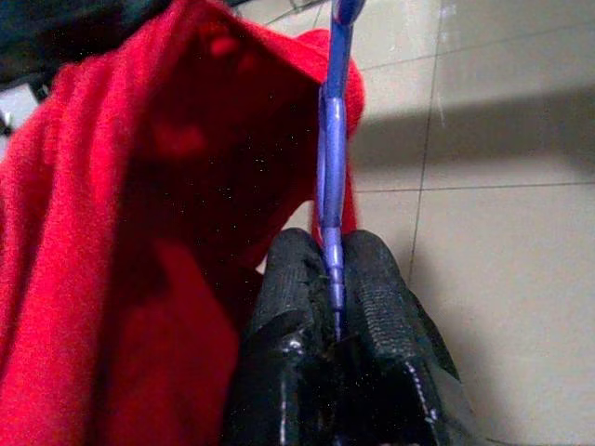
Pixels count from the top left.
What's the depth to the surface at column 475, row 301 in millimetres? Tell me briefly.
Roughly 828 millimetres from the viewpoint.
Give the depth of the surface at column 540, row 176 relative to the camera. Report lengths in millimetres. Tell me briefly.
Depth: 896 millimetres.
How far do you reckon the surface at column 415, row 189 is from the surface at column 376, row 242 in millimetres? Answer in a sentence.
My estimate is 984 millimetres.
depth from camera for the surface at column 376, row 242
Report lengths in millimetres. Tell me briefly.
Approximately 83 millimetres.
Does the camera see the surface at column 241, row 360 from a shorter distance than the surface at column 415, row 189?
yes
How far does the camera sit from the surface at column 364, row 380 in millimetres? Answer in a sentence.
Its depth is about 61 millimetres.
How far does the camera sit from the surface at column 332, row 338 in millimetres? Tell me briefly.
Roughly 65 millimetres from the viewpoint.
